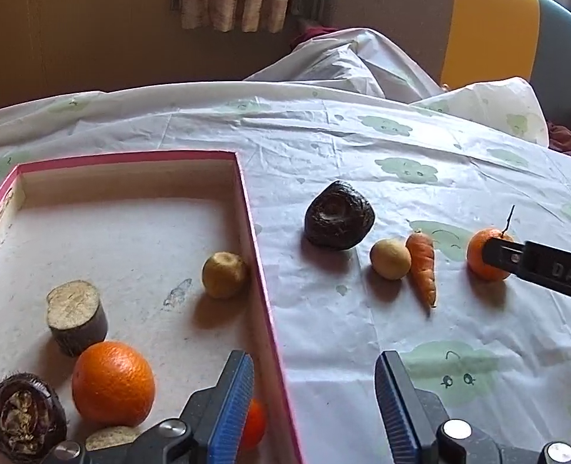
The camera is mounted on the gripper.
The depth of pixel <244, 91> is 0.412 m.
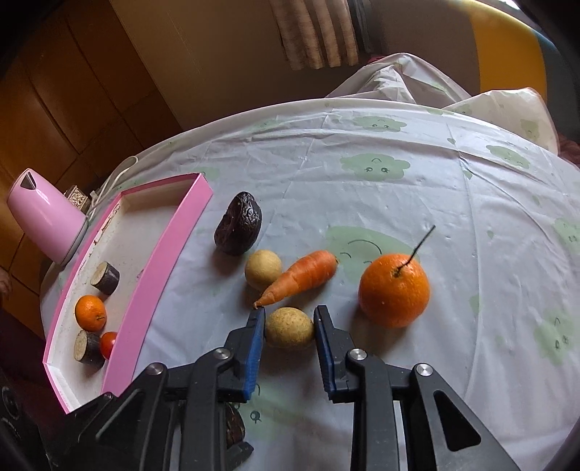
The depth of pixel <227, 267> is 0.173 m.
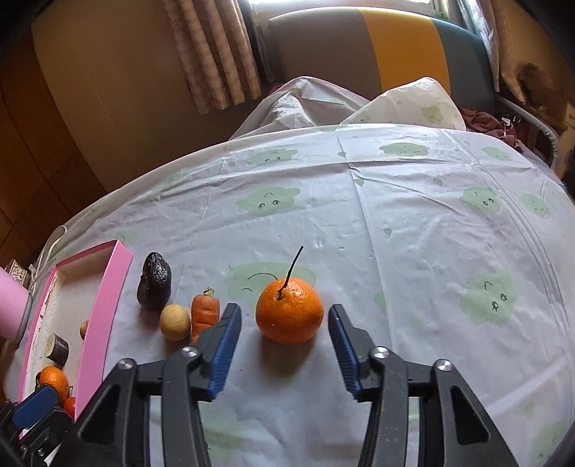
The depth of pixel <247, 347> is 0.132 m.
